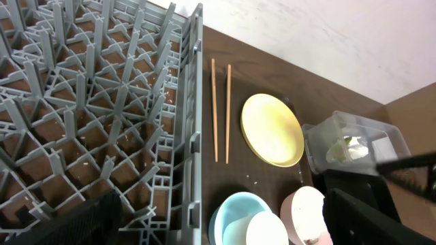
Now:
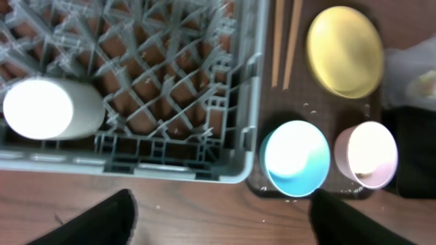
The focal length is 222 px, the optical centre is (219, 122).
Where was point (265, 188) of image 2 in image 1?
out of view
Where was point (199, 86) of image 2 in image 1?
[143, 166]
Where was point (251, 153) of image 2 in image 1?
[199, 230]
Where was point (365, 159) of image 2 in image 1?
[309, 224]
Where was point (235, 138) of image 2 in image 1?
[181, 217]
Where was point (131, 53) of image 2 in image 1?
[69, 136]
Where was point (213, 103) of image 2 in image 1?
[157, 183]
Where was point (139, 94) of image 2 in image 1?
[73, 179]
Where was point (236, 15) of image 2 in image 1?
[176, 101]
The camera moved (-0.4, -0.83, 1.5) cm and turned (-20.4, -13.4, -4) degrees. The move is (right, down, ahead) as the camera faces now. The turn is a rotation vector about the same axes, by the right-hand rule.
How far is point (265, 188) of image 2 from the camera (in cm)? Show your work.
Same point in image 1: out of view, so can't triangulate
Depth by eye: about 37.9 cm
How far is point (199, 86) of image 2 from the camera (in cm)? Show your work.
Same point in image 1: (143, 166)
Lens distortion: small
With the camera's turn undone = (143, 166) rotated by (20.4, 13.4, 4) degrees = (198, 82)
Disparity in y = 82 - 86 = -4 px, too small to triangulate
Depth by eye: about 35.1 cm
